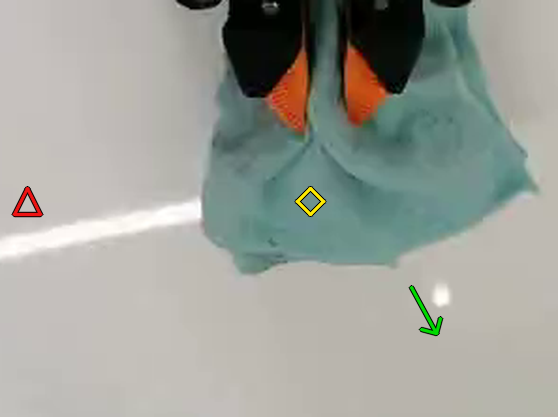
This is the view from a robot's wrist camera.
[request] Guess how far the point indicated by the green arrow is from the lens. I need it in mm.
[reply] I'd estimate 348 mm.
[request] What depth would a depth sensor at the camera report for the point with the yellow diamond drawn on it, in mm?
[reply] Looks like 174 mm.
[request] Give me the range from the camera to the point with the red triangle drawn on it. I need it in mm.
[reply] Depth: 324 mm.
